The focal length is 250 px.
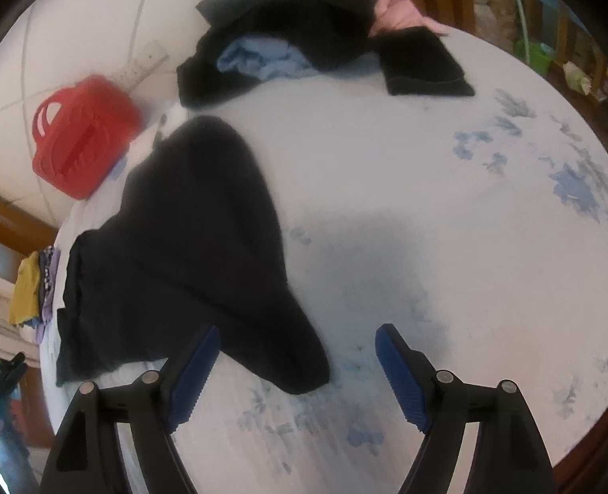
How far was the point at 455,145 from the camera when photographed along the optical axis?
0.173 meters

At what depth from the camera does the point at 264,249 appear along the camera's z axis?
0.643 feet

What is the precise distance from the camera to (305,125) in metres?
0.242

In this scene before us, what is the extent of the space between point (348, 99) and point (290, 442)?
0.324 meters

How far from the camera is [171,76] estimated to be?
1.652 ft

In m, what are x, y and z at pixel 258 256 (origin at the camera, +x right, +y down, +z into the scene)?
(-0.036, 0.007, 0.195)

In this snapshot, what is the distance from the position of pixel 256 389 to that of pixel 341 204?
156mm

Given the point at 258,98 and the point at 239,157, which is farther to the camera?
the point at 258,98

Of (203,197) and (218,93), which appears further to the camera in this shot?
(218,93)

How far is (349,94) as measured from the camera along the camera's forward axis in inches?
9.46

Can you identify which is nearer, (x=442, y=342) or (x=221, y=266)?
(x=442, y=342)

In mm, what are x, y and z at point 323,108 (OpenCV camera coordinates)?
(22, -154, 244)

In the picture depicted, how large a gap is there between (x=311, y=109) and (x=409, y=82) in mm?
116

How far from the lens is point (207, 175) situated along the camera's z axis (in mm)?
253

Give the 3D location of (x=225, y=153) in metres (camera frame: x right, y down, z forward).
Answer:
(-0.089, -0.110, 0.262)

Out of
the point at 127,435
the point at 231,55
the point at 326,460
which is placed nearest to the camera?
the point at 326,460

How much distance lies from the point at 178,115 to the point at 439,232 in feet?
1.561

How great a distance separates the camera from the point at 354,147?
20.8cm

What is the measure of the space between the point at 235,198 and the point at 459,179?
0.652ft

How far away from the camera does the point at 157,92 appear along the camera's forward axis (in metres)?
0.519

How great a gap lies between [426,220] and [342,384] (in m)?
0.126

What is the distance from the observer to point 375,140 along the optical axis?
0.203 metres

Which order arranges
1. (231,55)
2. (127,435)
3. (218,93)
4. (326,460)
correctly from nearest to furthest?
(326,460)
(127,435)
(231,55)
(218,93)
